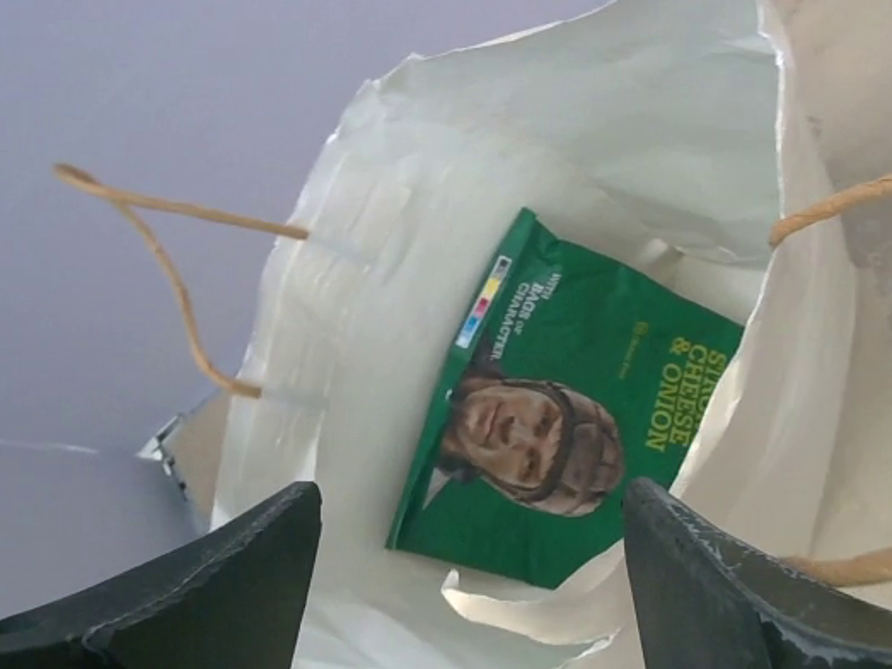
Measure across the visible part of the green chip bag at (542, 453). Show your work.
Actual size ≈ 19.1 cm
Endpoints: (487, 570), (630, 270)
Size in the image = √((630 − 487)² + (570 − 270)²) = 332 px
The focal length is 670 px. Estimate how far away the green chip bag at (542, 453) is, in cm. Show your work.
Distance = focal length × actual size ÷ size in the image = 670 × 19.1 ÷ 332 = 38.5 cm
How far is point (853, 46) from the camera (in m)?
0.480
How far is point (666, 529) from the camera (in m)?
0.113
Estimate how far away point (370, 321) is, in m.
0.312
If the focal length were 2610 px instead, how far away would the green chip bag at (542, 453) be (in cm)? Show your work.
Distance = focal length × actual size ÷ size in the image = 2610 × 19.1 ÷ 332 = 150.2 cm
